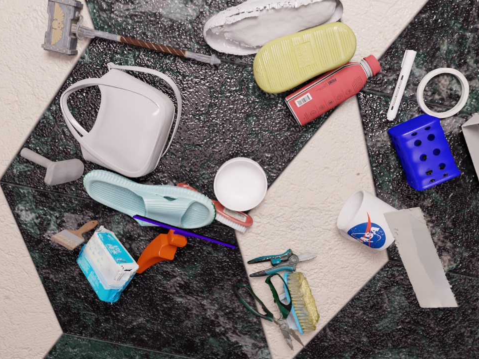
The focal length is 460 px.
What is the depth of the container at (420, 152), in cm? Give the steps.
Opposite edges: (411, 118), (437, 185)
True size parallel to the image plane ≈ 13.4 cm
Size in the image = √((437 − 411)² + (185 − 118)²) = 72 px
Distance from the camera = focal length × true size / size in the image = 460 × 13.4 / 72 = 85.6 cm
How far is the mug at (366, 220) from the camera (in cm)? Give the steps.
Opposite edges: (339, 212), (394, 240)
True size parallel to the image plane ≈ 12.2 cm
Size in the image = √((394 − 339)² + (240 − 212)²) = 62 px
Distance from the camera = focal length × true size / size in the image = 460 × 12.2 / 62 = 90.5 cm
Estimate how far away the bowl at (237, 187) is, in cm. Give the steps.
Opposite edges: (213, 184), (267, 184)
True size parallel to the image plane ≈ 10.7 cm
Size in the image = 267 − 213 = 54 px
Distance from the camera = focal length × true size / size in the image = 460 × 10.7 / 54 = 91.1 cm
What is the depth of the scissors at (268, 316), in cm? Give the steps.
Opposite edges: (233, 286), (302, 344)
True size parallel to the image plane ≈ 19.4 cm
Size in the image = √((302 − 233)² + (344 − 286)²) = 90 px
Distance from the camera = focal length × true size / size in the image = 460 × 19.4 / 90 = 99.2 cm
